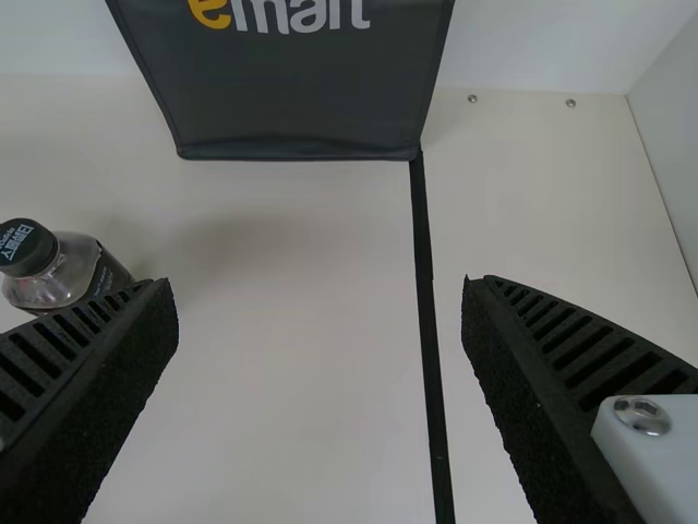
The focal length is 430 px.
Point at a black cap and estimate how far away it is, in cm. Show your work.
Pixel: (27, 245)
Edge pixels: (28, 219), (28, 275)
Size in pixels = 275 - 219 = 56 px
Physical size ≈ 3.9 cm
Distance from the camera = focal length · physical size / size in pixels = 430 · 3.9 / 56 = 29.9 cm
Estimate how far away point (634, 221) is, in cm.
51.9
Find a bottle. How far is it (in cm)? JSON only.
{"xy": [55, 270], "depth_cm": 31.1}
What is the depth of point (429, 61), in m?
0.407
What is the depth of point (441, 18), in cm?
36.5
